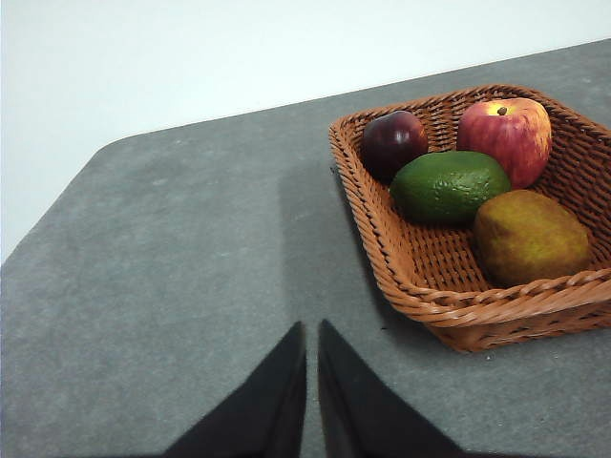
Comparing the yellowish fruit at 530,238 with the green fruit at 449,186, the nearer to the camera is the yellowish fruit.
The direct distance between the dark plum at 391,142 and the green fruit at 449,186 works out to 0.090 m.
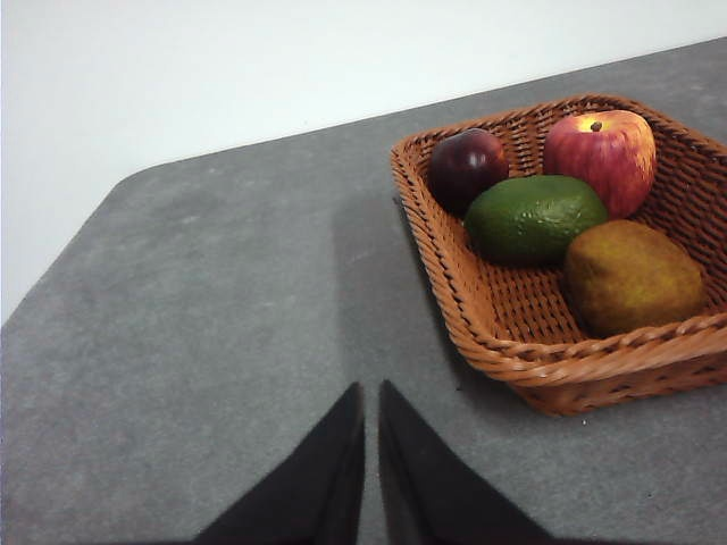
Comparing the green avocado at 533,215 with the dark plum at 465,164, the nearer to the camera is the green avocado.
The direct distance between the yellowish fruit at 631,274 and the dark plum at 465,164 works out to 0.165 m.
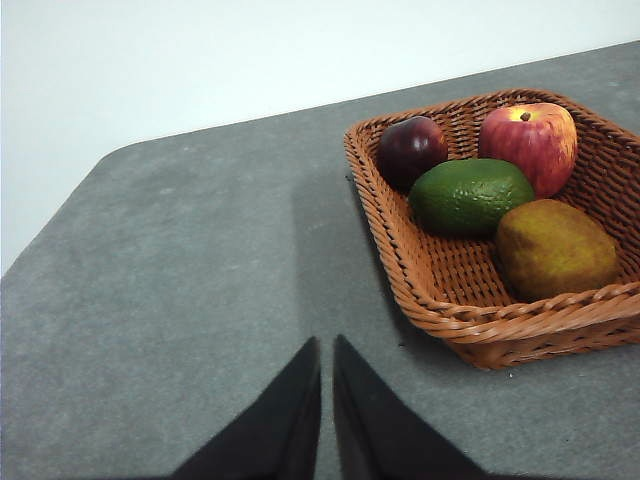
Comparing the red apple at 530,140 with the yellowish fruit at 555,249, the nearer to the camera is the yellowish fruit.
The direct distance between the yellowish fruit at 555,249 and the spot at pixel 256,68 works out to 0.545 m.
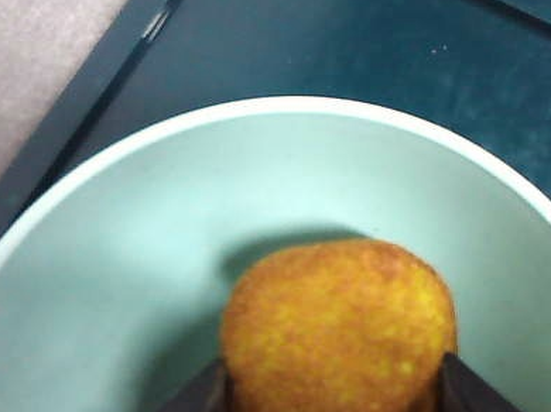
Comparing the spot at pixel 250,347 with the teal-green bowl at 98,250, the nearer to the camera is the spot at pixel 250,347.
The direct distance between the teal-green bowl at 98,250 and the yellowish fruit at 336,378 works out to 0.058 m.
